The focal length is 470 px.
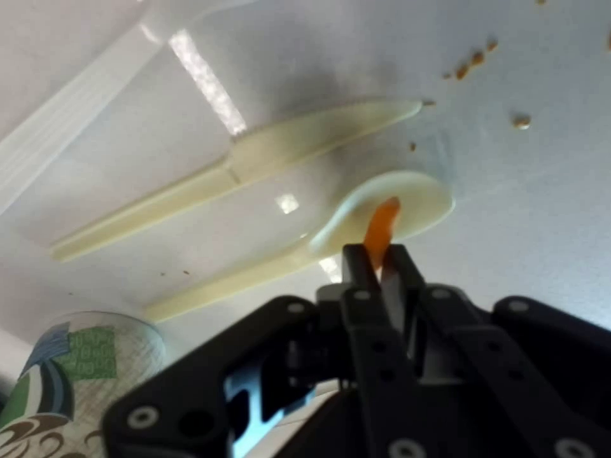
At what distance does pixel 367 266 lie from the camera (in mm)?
150

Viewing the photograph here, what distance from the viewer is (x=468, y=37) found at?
137 millimetres

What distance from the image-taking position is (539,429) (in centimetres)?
7.4

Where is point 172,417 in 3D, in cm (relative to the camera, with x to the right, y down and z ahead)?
(-2.4, 3.4, 8.3)

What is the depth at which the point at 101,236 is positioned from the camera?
0.584ft

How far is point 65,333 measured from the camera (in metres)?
0.202

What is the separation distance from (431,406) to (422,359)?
0.051 meters

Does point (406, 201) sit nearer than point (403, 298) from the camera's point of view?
No

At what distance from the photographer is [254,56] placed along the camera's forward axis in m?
0.134

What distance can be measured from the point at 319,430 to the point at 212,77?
102mm

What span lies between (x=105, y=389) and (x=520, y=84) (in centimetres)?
18.8

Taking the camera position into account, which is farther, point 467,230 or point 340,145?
point 467,230

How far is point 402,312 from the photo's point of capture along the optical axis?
0.140 meters

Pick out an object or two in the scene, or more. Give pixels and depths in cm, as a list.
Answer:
- pale yellowish-white spoon [426, 203]: 18.3 cm
- white utensil [49, 130]: 14.3 cm
- pale knife [284, 147]: 15.7 cm

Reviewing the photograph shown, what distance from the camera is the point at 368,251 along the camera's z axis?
0.163 metres

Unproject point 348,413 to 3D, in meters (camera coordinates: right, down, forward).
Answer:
(0.008, 0.034, 0.086)

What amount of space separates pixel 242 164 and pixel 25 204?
0.080 meters

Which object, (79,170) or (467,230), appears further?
(467,230)
